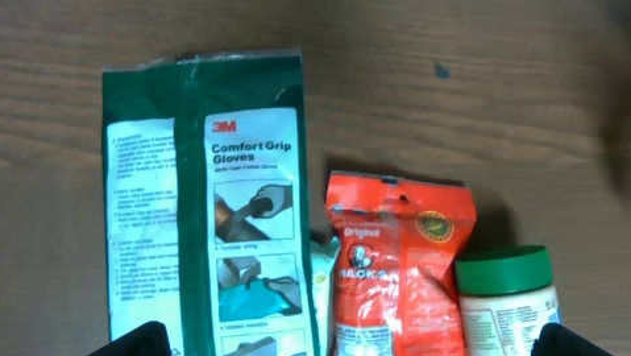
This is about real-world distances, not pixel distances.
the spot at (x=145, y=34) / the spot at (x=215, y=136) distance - 101 mm.
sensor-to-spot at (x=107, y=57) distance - 315 mm.
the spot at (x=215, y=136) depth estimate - 285 mm.
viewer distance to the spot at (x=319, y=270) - 282 mm.
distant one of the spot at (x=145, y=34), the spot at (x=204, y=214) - The spot at (x=145, y=34).
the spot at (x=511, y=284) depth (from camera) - 269 mm.
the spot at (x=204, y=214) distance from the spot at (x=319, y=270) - 82 mm.
